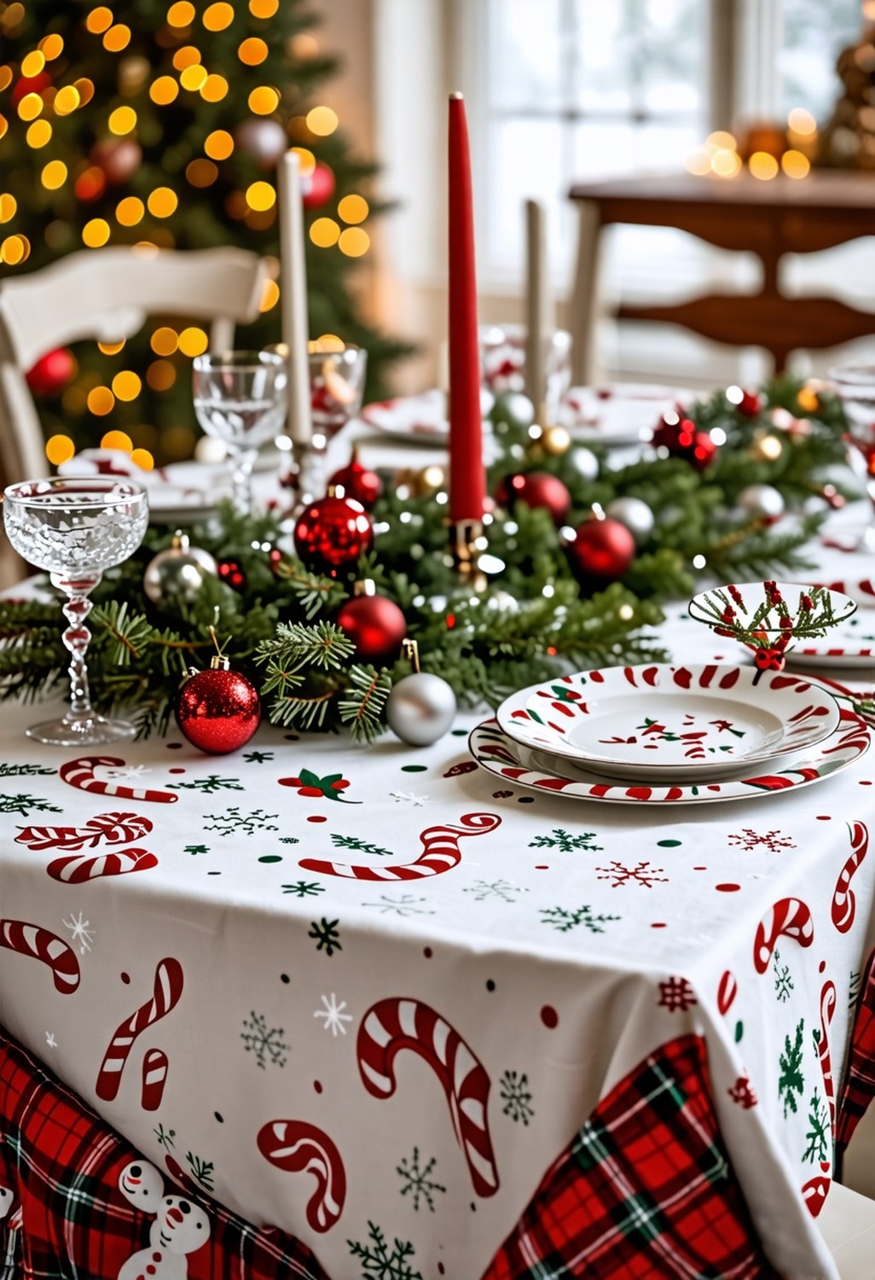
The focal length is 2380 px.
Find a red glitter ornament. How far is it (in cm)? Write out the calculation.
Position in the image: (333, 534)
Opposite edges: (304, 563), (361, 504)
Size in pixels = √((361 − 304)² + (563 − 504)²) = 82 px
Actual size ≈ 6.2 cm
Depth = focal length × actual size ÷ size in pixels = 2380 × 6.2 ÷ 82 = 180.0 cm
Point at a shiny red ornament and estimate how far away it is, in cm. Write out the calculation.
Position in the image: (217, 709)
Opposite edges: (217, 658), (219, 754)
Size in pixels = √((219 − 217)² + (754 − 658)²) = 96 px
Actual size ≈ 6.6 cm
Depth = focal length × actual size ÷ size in pixels = 2380 × 6.6 ÷ 96 = 163.6 cm
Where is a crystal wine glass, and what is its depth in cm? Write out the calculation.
Position in the image: (240, 407)
Opposite edges: (238, 351), (246, 514)
Size in pixels = √((246 − 238)² + (514 − 351)²) = 163 px
Actual size ≈ 14.3 cm
Depth = focal length × actual size ÷ size in pixels = 2380 × 14.3 ÷ 163 = 208.8 cm
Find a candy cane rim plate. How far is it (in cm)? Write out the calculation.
Position in the image: (660, 793)
Opposite edges: (480, 765), (864, 754)
Size in pixels = √((864 − 480)² + (765 − 754)²) = 384 px
Actual size ≈ 25.5 cm
Depth = focal length × actual size ÷ size in pixels = 2380 × 25.5 ÷ 384 = 158.0 cm
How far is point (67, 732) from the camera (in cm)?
171.1
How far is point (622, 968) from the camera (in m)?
1.360
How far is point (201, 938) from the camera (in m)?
1.453
